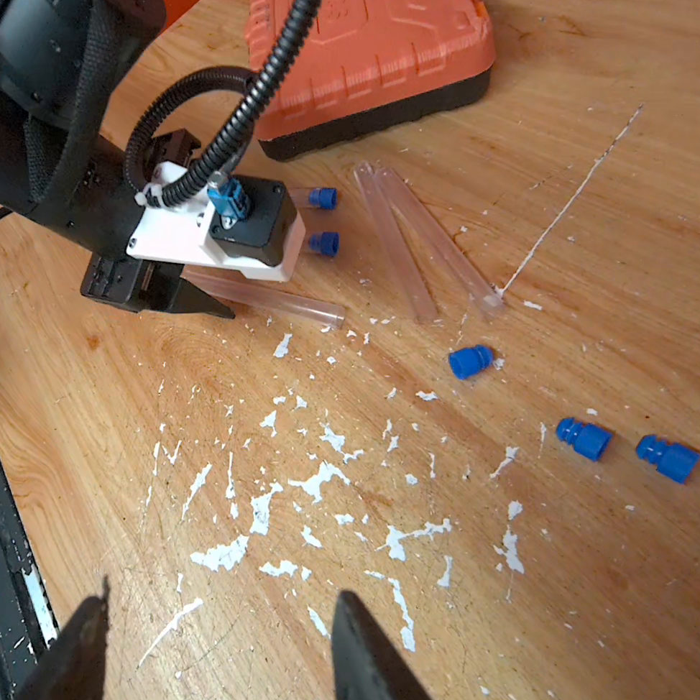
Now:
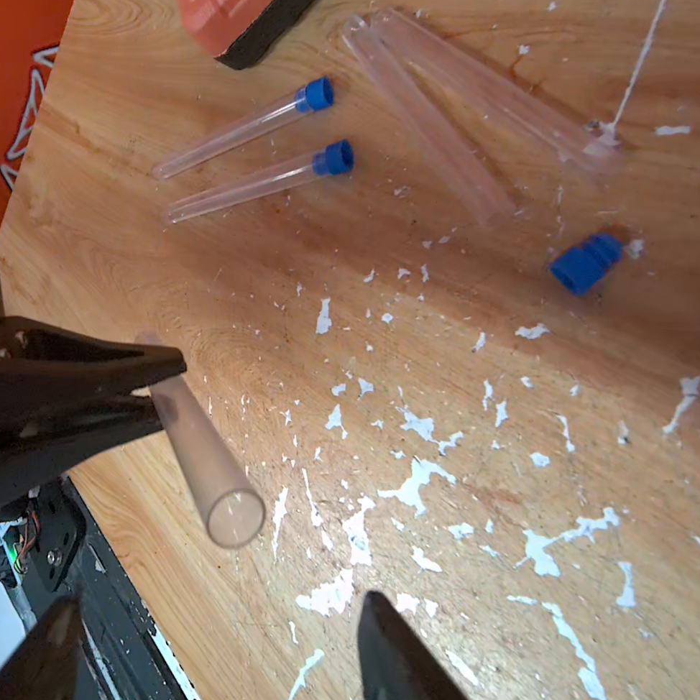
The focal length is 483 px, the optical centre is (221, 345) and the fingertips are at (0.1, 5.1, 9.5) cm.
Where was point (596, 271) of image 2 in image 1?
[474, 369]
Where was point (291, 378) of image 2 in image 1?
[242, 382]
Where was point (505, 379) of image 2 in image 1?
[402, 422]
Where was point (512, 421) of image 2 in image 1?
[399, 450]
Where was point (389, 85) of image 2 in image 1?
[376, 213]
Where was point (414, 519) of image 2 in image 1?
[310, 505]
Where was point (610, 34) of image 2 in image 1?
[512, 241]
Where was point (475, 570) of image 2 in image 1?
[346, 549]
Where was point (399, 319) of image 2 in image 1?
[339, 363]
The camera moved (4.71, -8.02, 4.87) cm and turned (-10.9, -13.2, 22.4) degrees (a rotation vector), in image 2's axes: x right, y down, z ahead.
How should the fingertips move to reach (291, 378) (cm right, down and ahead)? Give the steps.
Same point in image 1: (242, 382)
Lens distortion: small
Corrected for the turn = (242, 382) rotated by (10.9, 13.2, -22.4) degrees = (349, 258)
Shift in y = 258 - 378 = -120 px
Pixels from centre = 258 - 345 = -87 px
Depth = (focal length · move down - pixels from centre · move ahead) / shift = (483 · (-8.02) - (-87) · 4.87) / (-120) = (-3873.66 - (-423.69)) / (-120) = -3449.97 / (-120) = 28.7 cm
Right of the camera ≈ 4.2 cm
Down from the camera ≈ 1.8 cm
From the fingertips = (right, down, depth) - fingertips = (4.2, 1.8, 28.7) - (0.1, 5.1, 9.5) = (4.1, -3.3, 19.2) cm
Between the fingers? no
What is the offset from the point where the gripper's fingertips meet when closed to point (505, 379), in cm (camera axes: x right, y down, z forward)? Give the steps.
Same point in image 1: (402, 422)
Lens distortion: small
Corrected for the turn = (402, 422) rotated by (10.9, 13.2, -22.4) degrees = (541, 227)
Shift in y = 227 - 379 = -152 px
Pixels from centre = 227 - 345 = -118 px
Depth = (focal length · move down - pixels from centre · move ahead) / shift = (483 · (-8.02) - (-118) · 4.87) / (-152) = (-3873.66 - (-574.66)) / (-152) = -3299 / (-152) = 21.7 cm
Right of the camera = (x - centre x) · depth / focal length = (505 - 221) · 21.7 / 483 = 12.8 cm
Down from the camera = (y - centre y) · depth / focal length = (379 - 345) · 21.7 / 483 = 1.5 cm
From the fingertips = (right, down, depth) - fingertips = (12.8, 1.5, 21.7) - (0.1, 5.1, 9.5) = (12.7, -3.6, 12.2) cm
Between the fingers? no
